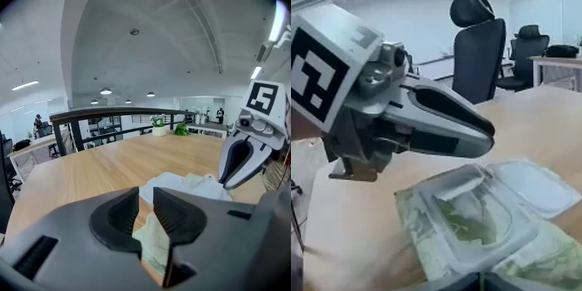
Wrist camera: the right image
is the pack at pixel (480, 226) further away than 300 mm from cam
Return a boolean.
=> false
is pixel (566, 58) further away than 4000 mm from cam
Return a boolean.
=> false
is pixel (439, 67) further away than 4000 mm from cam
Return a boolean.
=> true
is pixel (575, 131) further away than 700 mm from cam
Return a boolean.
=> false
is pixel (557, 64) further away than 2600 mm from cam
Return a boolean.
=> false
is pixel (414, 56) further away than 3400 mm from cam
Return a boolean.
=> true
